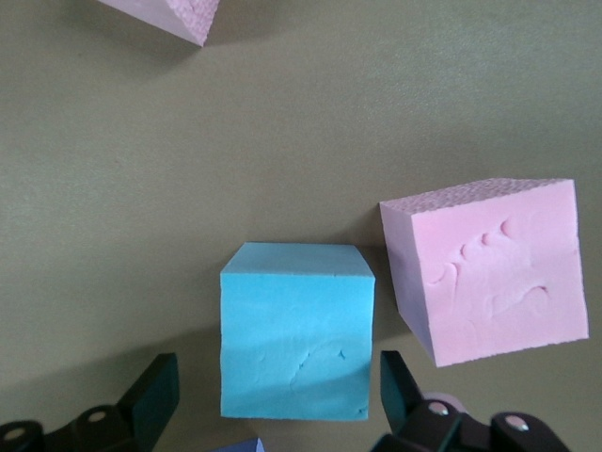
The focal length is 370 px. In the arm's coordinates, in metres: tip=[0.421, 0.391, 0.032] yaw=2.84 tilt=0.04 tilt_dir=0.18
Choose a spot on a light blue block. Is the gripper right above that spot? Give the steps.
Light blue block: at (294, 331)
Where the gripper would land: (279, 360)
Gap right in the picture ≈ 0.009 m
Gap up in the picture ≈ 0.023 m
Picture right, in the arm's axes = (cos(yaw), sin(yaw)) = (cos(2.84), sin(2.84)) = (-0.955, 0.297)
Picture up, in the arm's axes = (-sin(yaw), cos(yaw)) = (-0.297, -0.955)
Move = gap right × picture right + gap up × picture up = 0.009 × (-0.955, 0.297) + 0.023 × (-0.297, -0.955) = (-0.015, -0.019) m
Target = tip + move = (0.421, 0.391) + (-0.015, -0.019) = (0.406, 0.372) m
Length of the move = √((-0.015)² + (-0.019)²) = 0.024 m
Lined up (within 0.02 m)? 0.024 ≥ 0.02, so no
